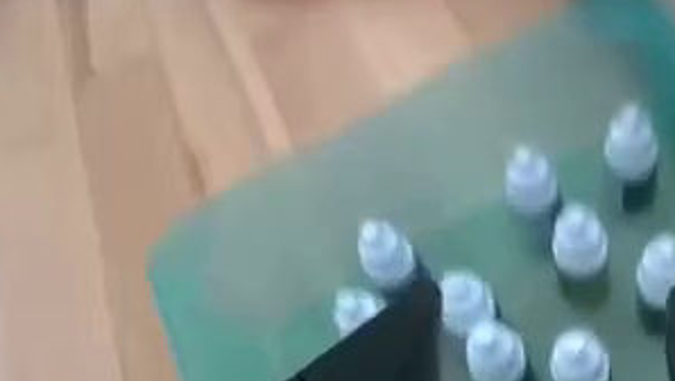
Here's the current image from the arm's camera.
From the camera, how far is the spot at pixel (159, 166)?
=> ~14.3 in
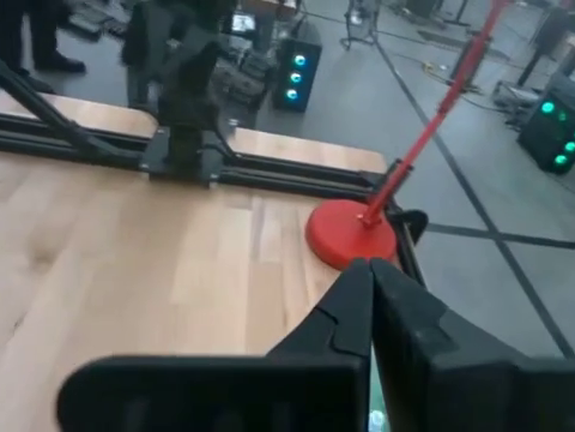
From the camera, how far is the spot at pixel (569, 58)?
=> ~126.8 in
